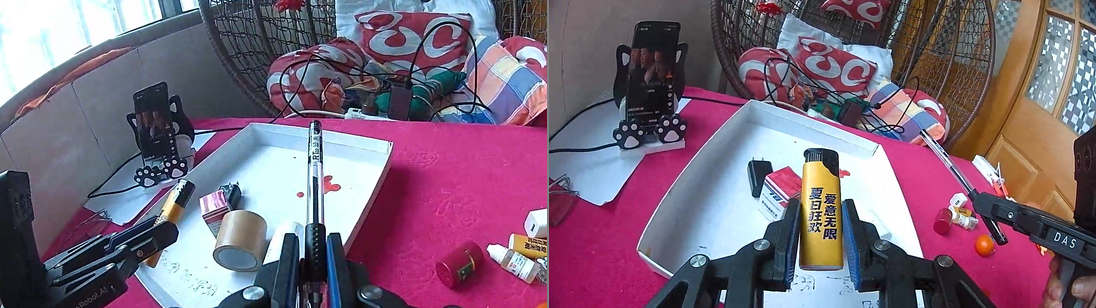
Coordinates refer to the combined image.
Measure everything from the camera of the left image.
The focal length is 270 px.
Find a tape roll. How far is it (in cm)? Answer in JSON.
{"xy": [241, 240], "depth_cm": 24.5}
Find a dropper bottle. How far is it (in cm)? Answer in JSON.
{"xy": [513, 262], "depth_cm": 18.9}
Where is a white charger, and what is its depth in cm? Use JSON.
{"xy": [541, 222], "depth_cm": 20.0}
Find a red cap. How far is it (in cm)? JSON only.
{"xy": [461, 264], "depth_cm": 19.9}
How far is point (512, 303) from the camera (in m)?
0.173
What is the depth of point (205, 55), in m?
0.724
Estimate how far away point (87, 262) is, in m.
0.161
